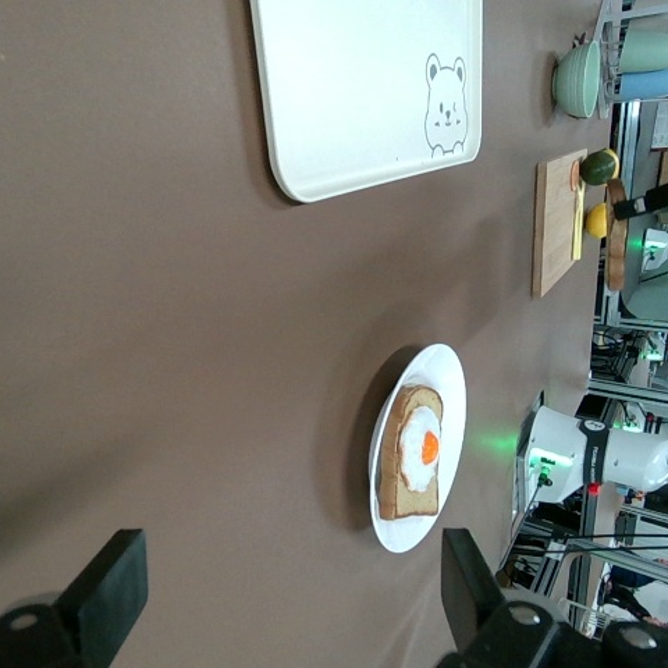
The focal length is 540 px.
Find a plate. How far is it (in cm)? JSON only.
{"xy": [432, 376], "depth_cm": 59.3}
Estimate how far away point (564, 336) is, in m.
1.281
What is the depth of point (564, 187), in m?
1.011
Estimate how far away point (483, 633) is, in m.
0.101
